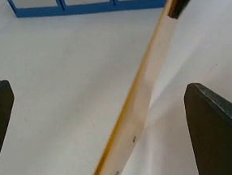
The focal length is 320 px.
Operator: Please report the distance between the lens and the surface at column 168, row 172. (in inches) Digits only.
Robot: 18.7
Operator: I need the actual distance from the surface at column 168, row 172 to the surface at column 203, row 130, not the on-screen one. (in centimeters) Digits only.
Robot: 36.8
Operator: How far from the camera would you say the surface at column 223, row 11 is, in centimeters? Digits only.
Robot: 59.9
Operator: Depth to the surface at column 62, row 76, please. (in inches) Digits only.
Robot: 22.6
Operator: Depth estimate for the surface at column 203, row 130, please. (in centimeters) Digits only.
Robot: 12.4
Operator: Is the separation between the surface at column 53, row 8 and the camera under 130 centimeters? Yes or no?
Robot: yes
